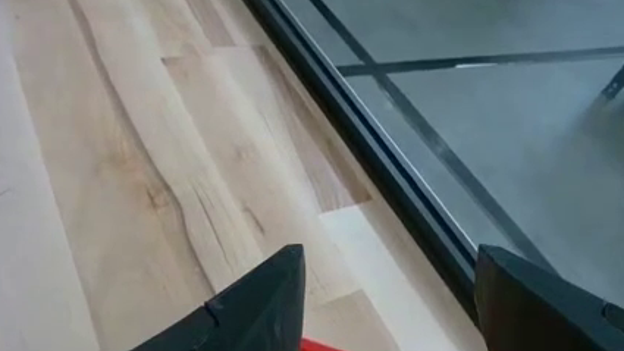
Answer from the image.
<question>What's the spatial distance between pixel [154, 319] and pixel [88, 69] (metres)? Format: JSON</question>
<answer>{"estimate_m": 0.18}</answer>
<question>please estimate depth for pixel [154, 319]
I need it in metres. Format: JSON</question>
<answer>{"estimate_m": 0.23}</answer>
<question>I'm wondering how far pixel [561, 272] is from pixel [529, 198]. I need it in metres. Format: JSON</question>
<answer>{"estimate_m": 0.32}</answer>
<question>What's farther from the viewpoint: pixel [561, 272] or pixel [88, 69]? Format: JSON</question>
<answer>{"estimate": "pixel [561, 272]"}</answer>
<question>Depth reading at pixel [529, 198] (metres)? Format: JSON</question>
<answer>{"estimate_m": 1.76}</answer>
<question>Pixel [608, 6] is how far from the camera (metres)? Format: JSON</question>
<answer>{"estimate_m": 3.40}</answer>
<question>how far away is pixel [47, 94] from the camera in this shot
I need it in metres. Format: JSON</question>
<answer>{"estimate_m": 0.30}</answer>
